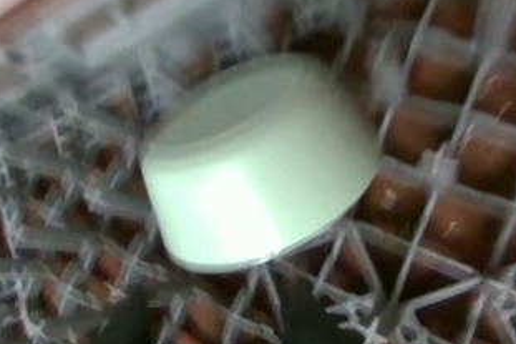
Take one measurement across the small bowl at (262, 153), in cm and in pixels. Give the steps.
Actual span ≈ 11.2 cm
Opposite edges: (154, 212), (357, 110)
Apparent span = √((357 − 154)² + (212 − 110)²) = 227 px
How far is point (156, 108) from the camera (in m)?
0.372
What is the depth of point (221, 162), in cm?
25.0
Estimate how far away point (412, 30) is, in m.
0.316
